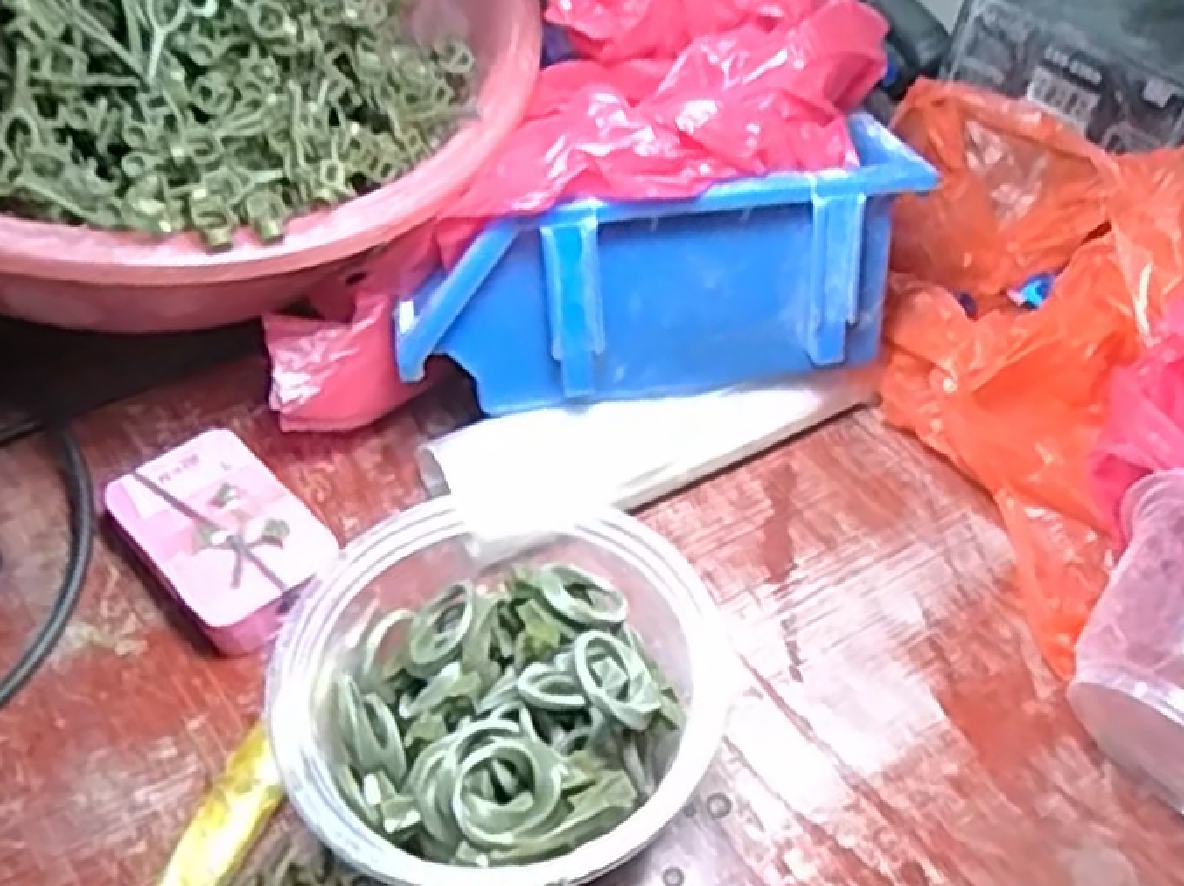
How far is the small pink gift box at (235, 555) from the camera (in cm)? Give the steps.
Edge pixels: (125, 474), (267, 644)
Physical size: about 7.1 cm
Size in pixels = sqrt((267 - 125)^2 + (644 - 474)^2) = 222 px
Focal length: about 1160 px
Depth = focal length * physical size / size in pixels = 1160 * 7.1 / 222 = 37.1 cm
